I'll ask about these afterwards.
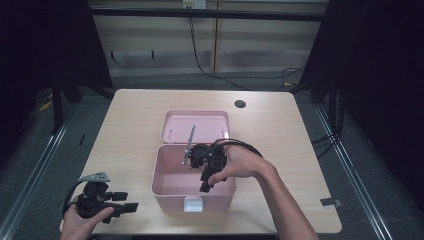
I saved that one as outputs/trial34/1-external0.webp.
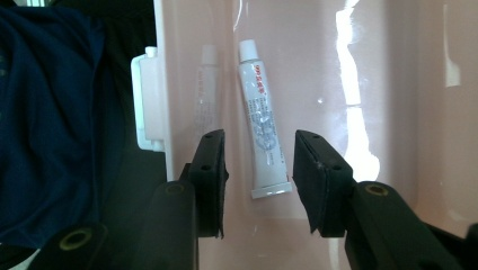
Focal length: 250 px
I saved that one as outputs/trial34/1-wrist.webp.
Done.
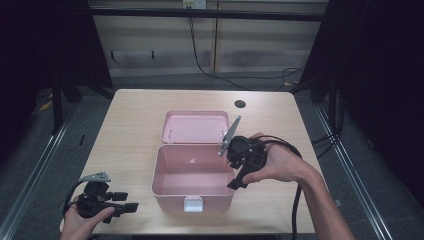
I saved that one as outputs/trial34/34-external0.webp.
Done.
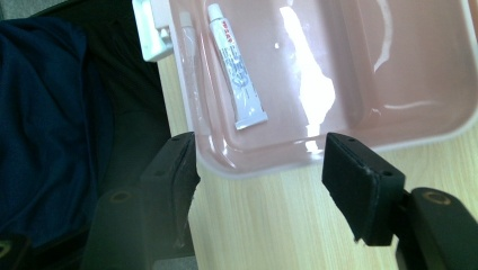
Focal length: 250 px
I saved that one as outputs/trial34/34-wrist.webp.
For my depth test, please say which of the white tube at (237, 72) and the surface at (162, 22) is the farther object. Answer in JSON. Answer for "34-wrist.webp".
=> {"result": "white tube at (237, 72)"}
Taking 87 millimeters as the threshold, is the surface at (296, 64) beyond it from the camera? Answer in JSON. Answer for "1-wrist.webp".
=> {"result": true}
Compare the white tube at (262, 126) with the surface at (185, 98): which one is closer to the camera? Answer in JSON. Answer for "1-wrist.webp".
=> {"result": "surface at (185, 98)"}
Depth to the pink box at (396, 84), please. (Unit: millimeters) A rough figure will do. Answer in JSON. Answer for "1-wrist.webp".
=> {"result_mm": 190}
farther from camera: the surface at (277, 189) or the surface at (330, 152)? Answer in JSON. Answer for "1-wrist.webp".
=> {"result": "surface at (277, 189)"}
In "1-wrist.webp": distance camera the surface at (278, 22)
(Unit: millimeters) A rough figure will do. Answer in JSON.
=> {"result_mm": 204}
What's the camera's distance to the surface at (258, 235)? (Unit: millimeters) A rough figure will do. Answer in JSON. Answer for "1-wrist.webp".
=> {"result_mm": 227}
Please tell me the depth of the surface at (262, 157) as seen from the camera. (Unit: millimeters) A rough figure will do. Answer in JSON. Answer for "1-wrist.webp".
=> {"result_mm": 200}
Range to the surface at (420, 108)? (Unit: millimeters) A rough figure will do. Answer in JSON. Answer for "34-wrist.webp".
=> {"result_mm": 247}
